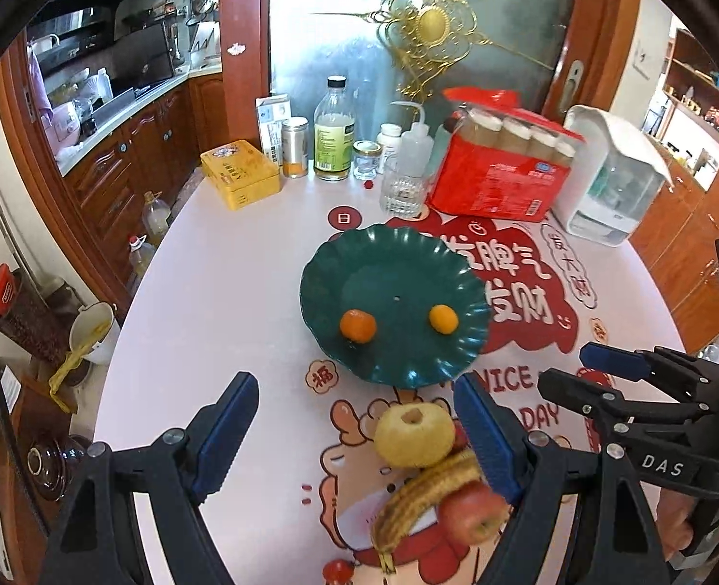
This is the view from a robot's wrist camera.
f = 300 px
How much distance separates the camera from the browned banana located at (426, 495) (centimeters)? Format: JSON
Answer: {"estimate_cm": 21.1}
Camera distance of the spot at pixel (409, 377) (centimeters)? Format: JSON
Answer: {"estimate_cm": 30.1}
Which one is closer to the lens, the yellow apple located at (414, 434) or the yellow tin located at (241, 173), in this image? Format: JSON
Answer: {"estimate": "yellow apple"}
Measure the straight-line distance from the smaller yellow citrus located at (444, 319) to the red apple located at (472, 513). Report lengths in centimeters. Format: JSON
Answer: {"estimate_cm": 21.8}
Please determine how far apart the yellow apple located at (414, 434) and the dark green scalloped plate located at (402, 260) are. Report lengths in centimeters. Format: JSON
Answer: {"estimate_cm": 25.3}
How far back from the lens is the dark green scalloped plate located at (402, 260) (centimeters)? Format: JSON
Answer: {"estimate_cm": 41.8}
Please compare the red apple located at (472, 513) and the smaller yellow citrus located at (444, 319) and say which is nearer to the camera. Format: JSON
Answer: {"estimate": "red apple"}
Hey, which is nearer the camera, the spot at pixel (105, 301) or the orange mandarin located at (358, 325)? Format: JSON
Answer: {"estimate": "orange mandarin located at (358, 325)"}
